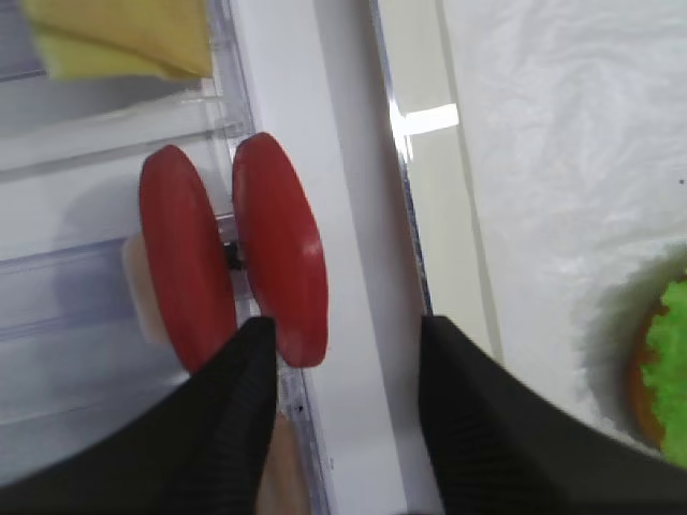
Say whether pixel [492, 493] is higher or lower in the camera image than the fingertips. lower
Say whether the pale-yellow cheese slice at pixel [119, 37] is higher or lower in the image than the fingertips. higher
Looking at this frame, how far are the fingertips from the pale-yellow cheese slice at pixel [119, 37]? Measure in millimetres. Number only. 121
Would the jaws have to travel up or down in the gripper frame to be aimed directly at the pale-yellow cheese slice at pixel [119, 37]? up
